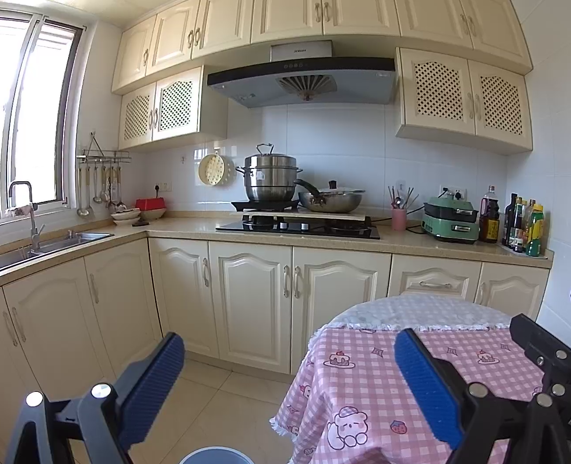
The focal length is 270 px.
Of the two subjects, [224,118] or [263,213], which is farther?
[224,118]

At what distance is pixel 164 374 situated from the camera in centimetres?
9.4

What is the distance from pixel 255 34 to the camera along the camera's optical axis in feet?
3.793

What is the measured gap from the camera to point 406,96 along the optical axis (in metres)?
1.118

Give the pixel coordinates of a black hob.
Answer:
(299, 226)

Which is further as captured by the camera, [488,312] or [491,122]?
[491,122]

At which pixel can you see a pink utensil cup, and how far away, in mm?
(398,218), 1370 mm

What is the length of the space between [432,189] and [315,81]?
0.899 m

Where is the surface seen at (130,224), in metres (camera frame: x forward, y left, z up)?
(1.582, 1.022, 0.068)

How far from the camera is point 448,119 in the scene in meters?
1.075

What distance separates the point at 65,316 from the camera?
0.823m

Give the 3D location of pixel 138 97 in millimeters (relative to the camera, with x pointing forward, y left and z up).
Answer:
(1570, 1050, 997)

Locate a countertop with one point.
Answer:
[417, 239]

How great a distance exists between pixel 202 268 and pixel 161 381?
125.2 centimetres

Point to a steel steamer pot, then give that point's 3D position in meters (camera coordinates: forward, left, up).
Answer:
(270, 177), at (1.360, 0.077, 0.280)

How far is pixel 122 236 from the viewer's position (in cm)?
117.3

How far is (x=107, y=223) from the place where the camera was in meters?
1.624

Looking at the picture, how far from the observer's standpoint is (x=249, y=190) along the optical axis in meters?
1.420

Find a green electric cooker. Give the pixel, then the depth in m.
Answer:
[450, 220], 1.040 m

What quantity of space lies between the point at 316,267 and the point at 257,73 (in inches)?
37.14

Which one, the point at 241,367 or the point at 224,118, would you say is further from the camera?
the point at 224,118

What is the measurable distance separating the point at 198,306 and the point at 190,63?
1.430 m

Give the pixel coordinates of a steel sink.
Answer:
(31,254)
